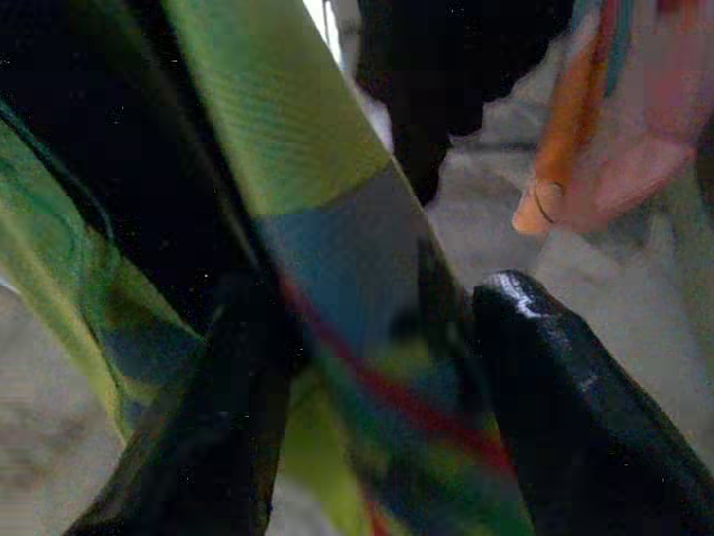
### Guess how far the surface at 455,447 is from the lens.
8.5 cm

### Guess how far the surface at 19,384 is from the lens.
87.6 cm

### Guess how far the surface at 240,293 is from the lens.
7.8 cm

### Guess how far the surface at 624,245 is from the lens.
89.2 cm

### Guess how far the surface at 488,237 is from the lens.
93.5 cm

